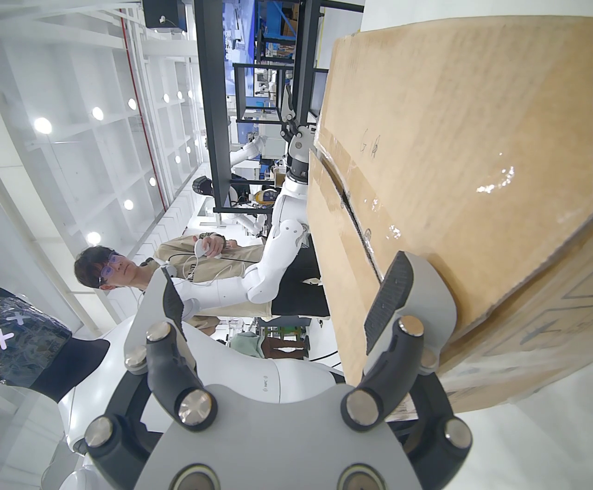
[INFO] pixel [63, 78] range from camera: 107.0 in
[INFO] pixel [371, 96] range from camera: 5.6 in
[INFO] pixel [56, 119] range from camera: 108.2 in
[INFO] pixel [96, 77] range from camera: 127.8 in
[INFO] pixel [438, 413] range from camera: 2.6 in
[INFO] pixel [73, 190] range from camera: 122.7 in
